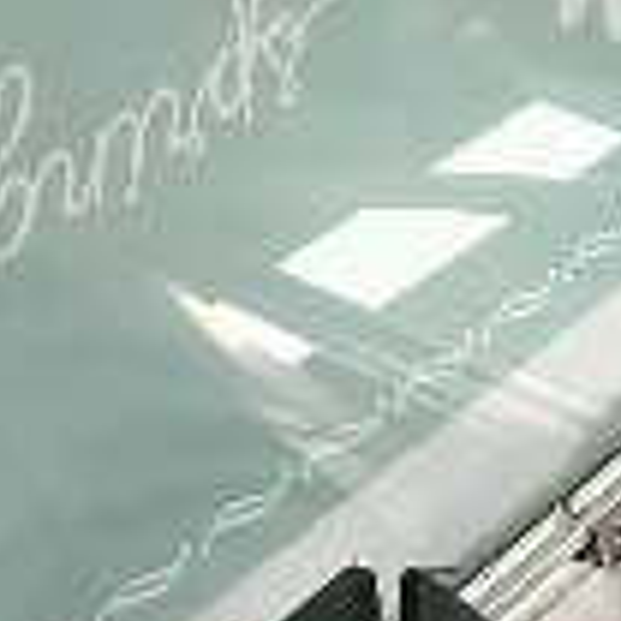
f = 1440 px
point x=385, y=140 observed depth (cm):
38
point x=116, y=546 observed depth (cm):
37
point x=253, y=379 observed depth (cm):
38
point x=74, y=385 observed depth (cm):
35
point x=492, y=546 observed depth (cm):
45
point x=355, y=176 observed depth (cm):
38
